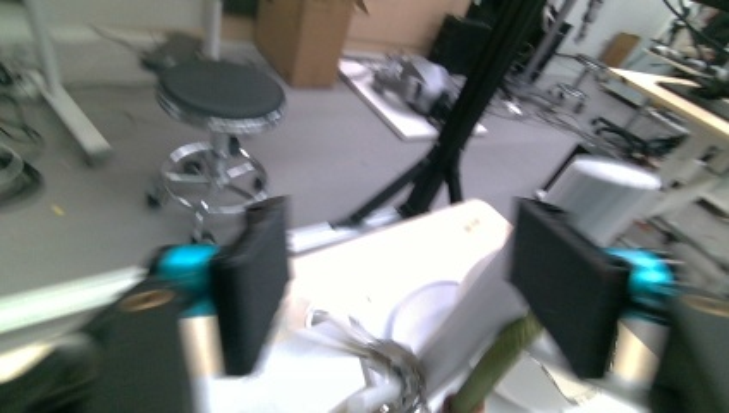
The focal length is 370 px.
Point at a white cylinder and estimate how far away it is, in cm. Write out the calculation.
Pixel: (600, 193)
Edge pixels: (569, 164), (635, 216)
Size in pixels = √((635 - 569)² + (216 - 164)²) = 84 px
True size ≈ 2.2 cm
Depth = focal length × true size / size in pixels = 370 × 2.2 / 84 = 9.7 cm
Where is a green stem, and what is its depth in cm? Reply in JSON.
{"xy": [499, 362], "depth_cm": 13.1}
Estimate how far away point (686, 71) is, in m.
1.931
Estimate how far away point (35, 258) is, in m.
0.923
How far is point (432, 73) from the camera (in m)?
2.148
